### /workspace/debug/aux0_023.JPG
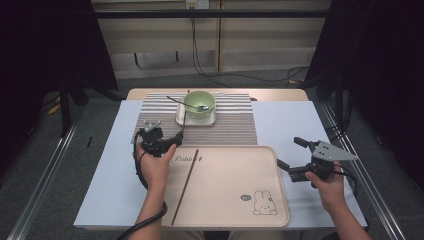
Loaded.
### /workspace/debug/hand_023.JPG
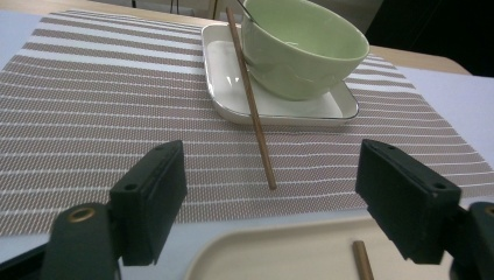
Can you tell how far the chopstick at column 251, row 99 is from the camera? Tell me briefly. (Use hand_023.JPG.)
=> Looks like 0.211 m.
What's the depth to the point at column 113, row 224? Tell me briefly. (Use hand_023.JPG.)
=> Estimated at 0.066 m.
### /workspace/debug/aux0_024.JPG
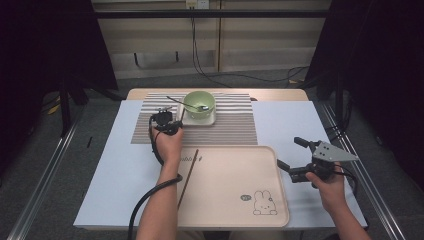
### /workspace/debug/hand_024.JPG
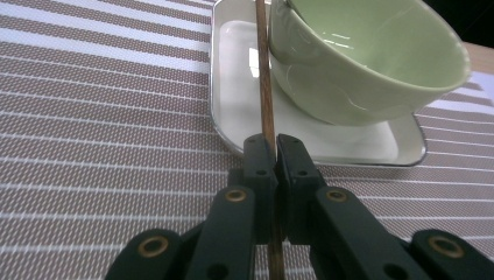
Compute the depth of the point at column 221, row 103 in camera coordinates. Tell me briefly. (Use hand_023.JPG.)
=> About 0.227 m.
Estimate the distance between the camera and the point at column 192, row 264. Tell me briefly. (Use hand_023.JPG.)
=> Around 0.126 m.
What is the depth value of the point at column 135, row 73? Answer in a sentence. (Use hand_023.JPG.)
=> It's 0.229 m away.
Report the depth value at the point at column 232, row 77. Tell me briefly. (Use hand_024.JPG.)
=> Looks like 0.180 m.
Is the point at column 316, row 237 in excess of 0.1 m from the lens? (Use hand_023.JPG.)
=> Yes
